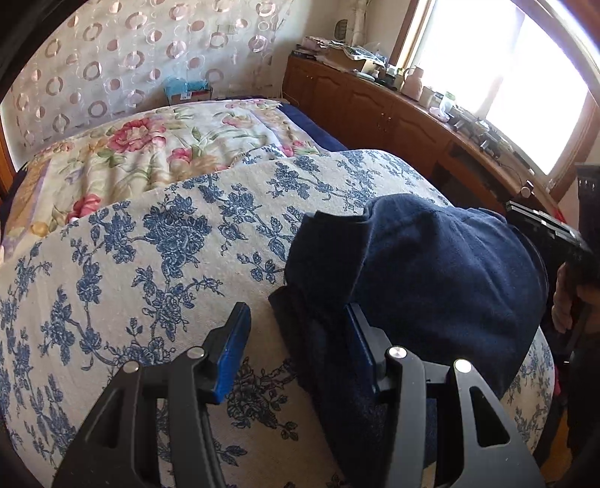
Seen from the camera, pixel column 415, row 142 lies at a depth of 39 in.
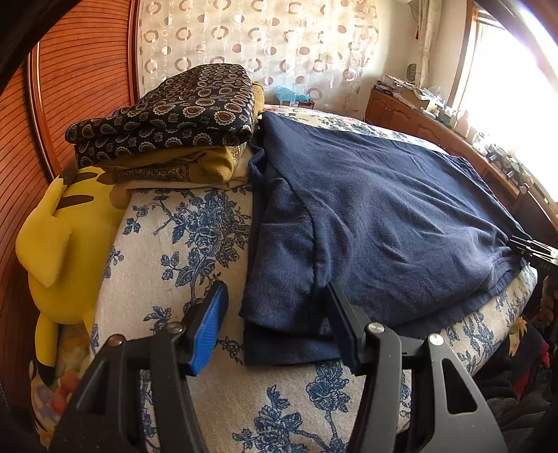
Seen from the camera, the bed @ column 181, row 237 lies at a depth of 6 in.
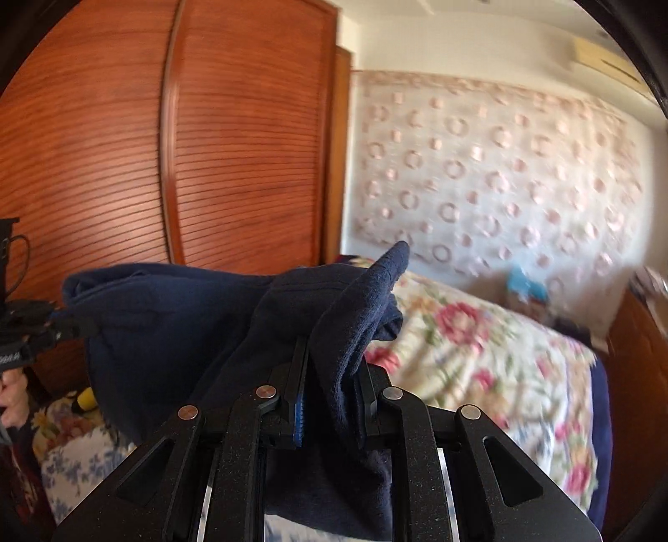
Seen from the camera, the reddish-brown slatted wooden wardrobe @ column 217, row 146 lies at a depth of 28 in.
